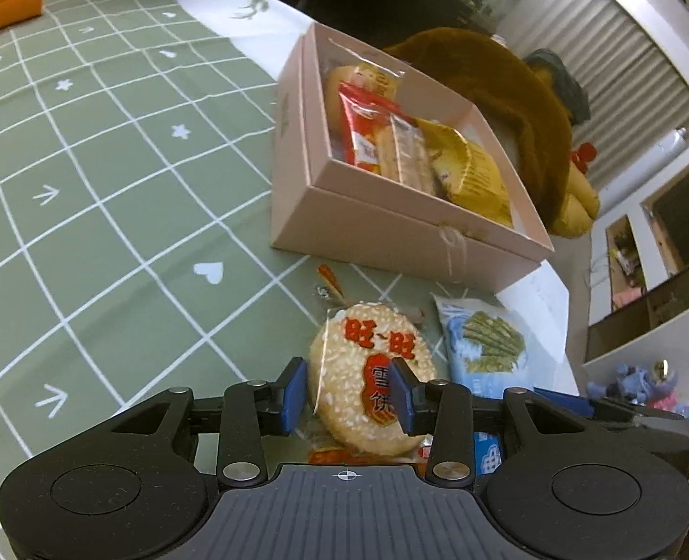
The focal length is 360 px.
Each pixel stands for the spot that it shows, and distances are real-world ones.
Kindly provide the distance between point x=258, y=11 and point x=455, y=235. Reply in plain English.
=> 16.0 inches or so.
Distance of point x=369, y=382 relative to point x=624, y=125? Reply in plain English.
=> Just about 190.3 inches.
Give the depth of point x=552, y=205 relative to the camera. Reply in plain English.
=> Its depth is about 24.2 inches.
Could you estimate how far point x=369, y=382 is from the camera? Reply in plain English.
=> It's about 5.7 inches away.
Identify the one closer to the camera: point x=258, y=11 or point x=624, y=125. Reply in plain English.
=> Point x=258, y=11, it seems.
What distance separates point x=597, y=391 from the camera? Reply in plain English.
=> The depth is 71.3 inches.
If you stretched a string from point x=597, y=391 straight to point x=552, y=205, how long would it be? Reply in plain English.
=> I'd say 75.8 inches.
